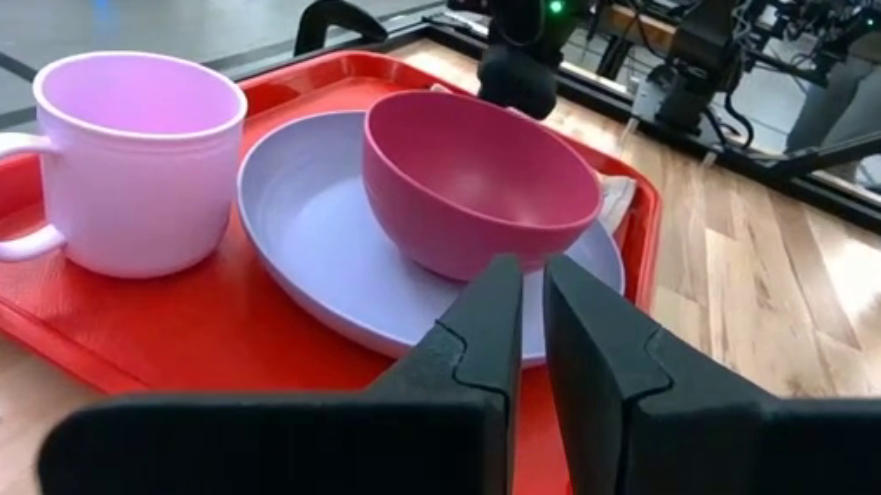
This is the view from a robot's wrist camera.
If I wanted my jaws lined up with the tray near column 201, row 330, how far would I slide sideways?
Left by 15.1 centimeters.
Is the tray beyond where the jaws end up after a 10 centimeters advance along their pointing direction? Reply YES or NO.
YES.
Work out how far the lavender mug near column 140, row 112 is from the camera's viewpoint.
Approx. 30.2 centimeters.
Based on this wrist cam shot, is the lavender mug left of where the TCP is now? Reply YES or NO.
YES.
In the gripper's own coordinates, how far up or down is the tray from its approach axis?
Down by 10.5 centimeters.
